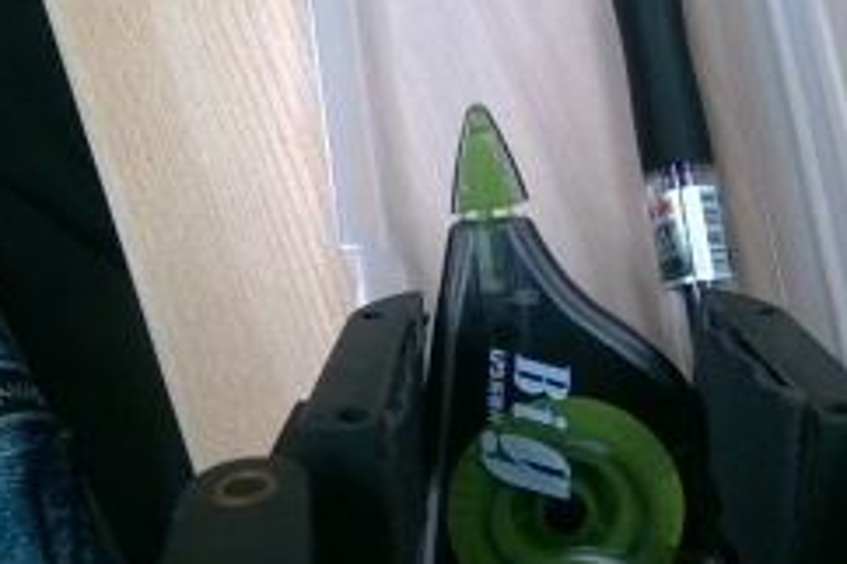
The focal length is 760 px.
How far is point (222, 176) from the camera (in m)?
0.145
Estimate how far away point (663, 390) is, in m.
0.091
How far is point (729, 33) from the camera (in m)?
0.132
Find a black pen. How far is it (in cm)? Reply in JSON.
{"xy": [673, 138], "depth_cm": 12.3}
